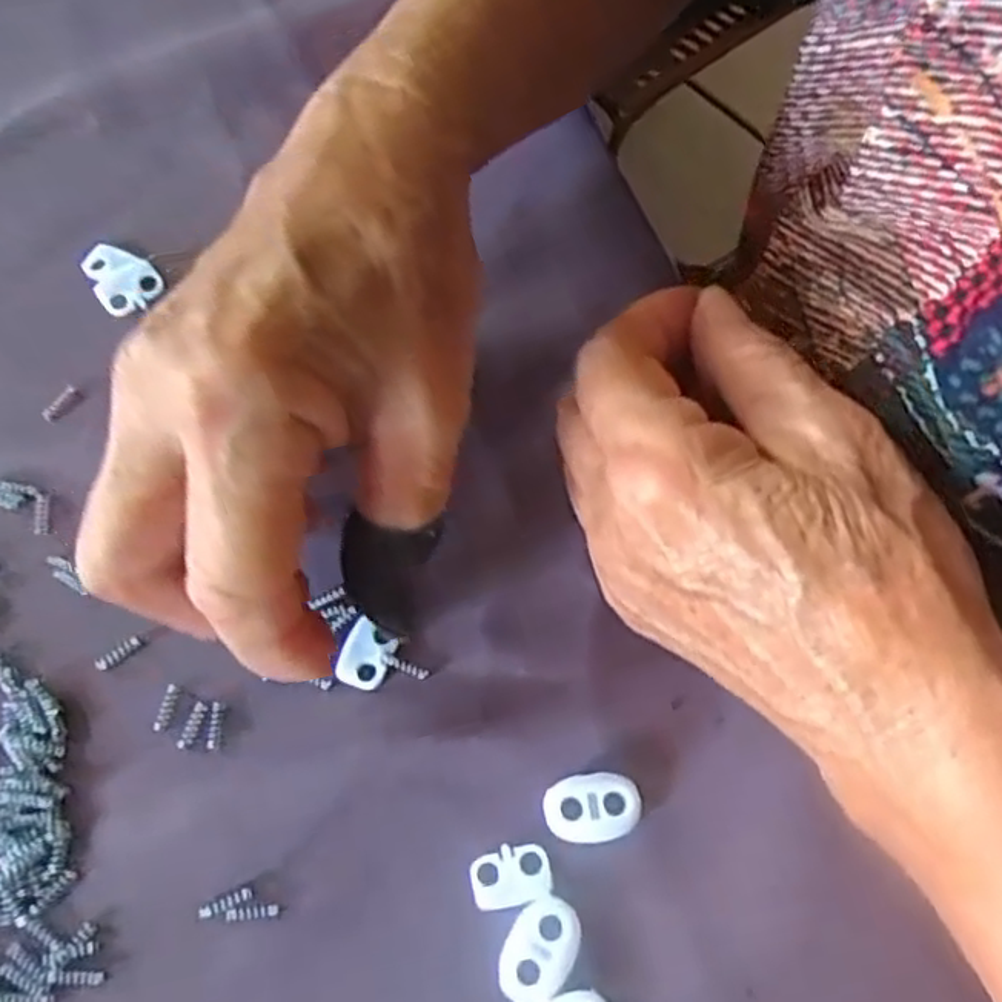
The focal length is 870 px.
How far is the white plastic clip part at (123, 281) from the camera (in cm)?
26.3
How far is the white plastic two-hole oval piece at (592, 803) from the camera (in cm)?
20.8
